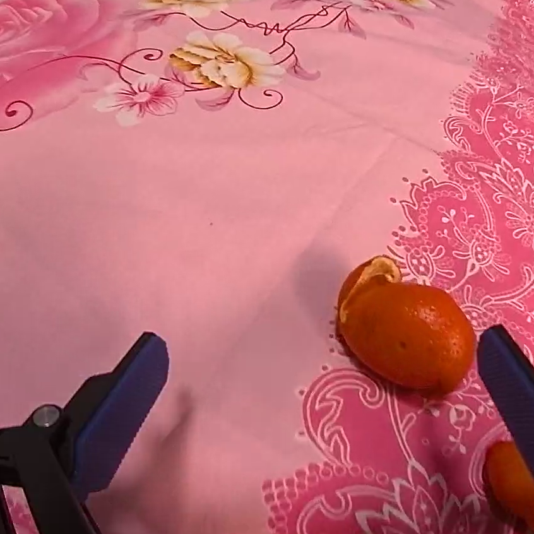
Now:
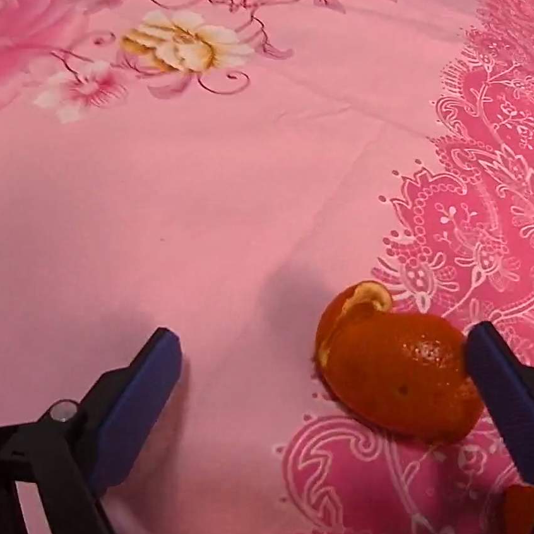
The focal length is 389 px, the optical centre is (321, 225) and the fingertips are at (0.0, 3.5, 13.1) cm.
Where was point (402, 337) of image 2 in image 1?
[405, 302]
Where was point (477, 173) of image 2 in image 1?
[477, 183]
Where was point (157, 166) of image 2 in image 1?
[205, 166]
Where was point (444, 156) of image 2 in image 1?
[448, 167]
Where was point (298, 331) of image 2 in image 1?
[319, 301]
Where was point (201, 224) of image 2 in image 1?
[239, 214]
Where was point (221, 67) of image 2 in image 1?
[258, 85]
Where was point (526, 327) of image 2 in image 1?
[514, 312]
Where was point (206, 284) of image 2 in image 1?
[241, 261]
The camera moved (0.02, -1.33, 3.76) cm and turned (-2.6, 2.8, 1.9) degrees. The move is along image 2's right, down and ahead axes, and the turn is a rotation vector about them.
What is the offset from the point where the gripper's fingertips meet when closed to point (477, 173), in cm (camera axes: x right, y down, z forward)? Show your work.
In image 1: (477, 183)
Lens distortion: small
With the camera's turn undone = (477, 183) rotated by (2.6, -2.8, -1.9) degrees = (454, 161)
Disparity in x = 454 - 477 = -23 px
Pixels from centre = 454 - 321 = 133 px
Depth = (focal length * move right - pixels from centre * move ahead) / disparity = (389 * 0.02 - 133 * 3.76) / (-23) = (7.78 - 500.08) / (-23) = -492.3 / (-23) = 21.4 cm
Right of the camera ~ 9.1 cm
Down from the camera ~ -3.0 cm
Offset = (right, down, depth) - fingertips = (9.1, -3.0, 21.4) - (0.0, 3.5, 13.1) = (9.1, -6.5, 8.3) cm
Between the fingers? no
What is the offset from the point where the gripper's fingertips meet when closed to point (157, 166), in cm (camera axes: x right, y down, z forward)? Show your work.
In image 1: (205, 166)
Lens distortion: too large to triangulate
Estimated depth ~ 17.4 cm
Right of the camera ~ -7.9 cm
Down from the camera ~ -2.8 cm
Offset = (right, down, depth) - fingertips = (-7.9, -2.8, 17.4) - (0.0, 3.5, 13.1) = (-7.9, -6.3, 4.3) cm
Between the fingers? no
